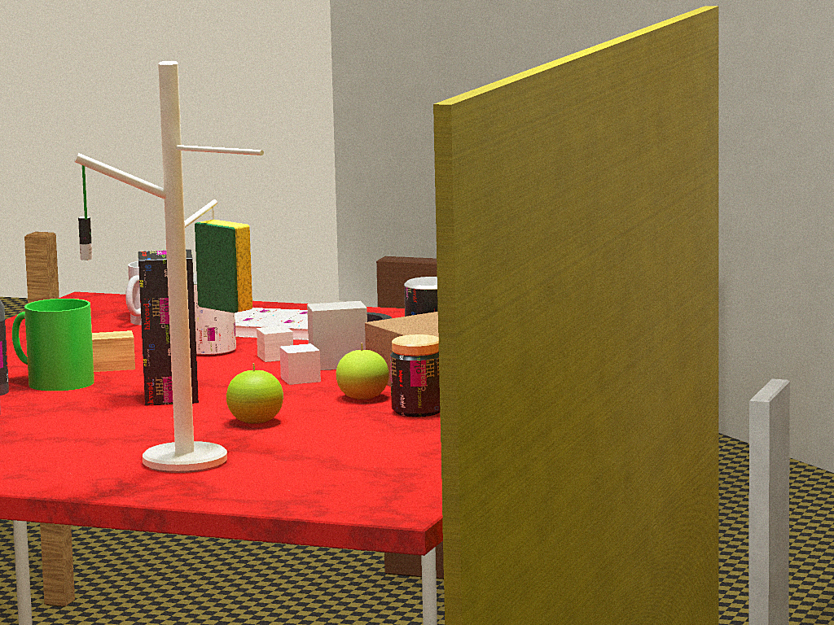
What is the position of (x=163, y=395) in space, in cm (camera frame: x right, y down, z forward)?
(-33.4, 10.9, 346.4)

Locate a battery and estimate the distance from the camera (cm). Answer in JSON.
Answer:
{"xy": [85, 238], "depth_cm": 308.9}

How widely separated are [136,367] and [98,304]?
0.47 metres

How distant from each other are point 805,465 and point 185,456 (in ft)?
12.29

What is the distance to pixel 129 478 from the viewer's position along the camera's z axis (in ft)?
10.20

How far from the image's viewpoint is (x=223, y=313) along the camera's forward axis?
374.1 cm

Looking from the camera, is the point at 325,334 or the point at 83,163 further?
the point at 325,334

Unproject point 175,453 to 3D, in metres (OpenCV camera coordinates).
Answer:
(-0.290, 0.170, 3.160)

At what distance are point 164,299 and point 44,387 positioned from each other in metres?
0.24

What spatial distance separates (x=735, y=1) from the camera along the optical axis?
6722 mm

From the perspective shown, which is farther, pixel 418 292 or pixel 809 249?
pixel 809 249

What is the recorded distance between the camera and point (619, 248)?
11.065 feet

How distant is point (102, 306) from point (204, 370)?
51.3 centimetres

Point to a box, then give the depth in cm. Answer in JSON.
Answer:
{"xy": [336, 330], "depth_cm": 363.7}

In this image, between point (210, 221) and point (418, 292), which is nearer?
point (210, 221)

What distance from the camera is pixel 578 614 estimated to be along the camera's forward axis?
10.763ft

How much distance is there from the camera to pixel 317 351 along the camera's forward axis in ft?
11.70

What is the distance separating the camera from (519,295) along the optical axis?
9.823ft

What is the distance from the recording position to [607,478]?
337.1cm
